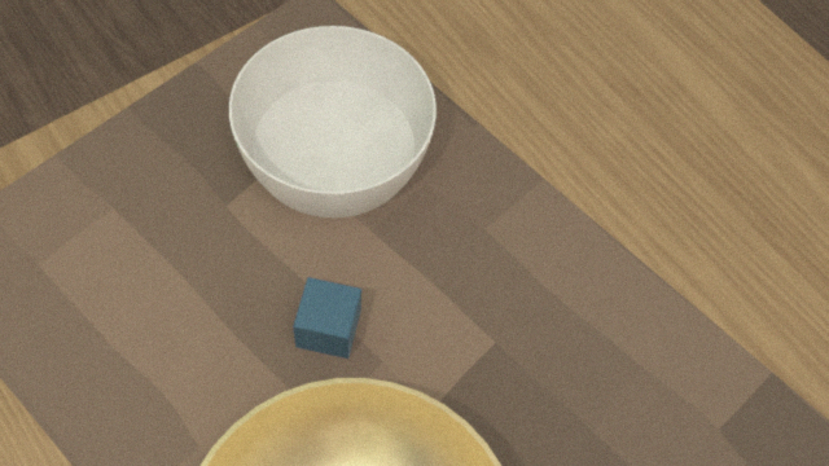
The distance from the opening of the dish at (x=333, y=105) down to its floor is 4.6 cm.
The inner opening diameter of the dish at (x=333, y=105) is 13.0 cm.
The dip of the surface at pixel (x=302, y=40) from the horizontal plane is 84 deg.
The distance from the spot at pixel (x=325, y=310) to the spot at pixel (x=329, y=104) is 17.6 cm.
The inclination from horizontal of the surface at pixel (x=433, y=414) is 69 deg.
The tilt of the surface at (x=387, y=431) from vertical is 41 deg.
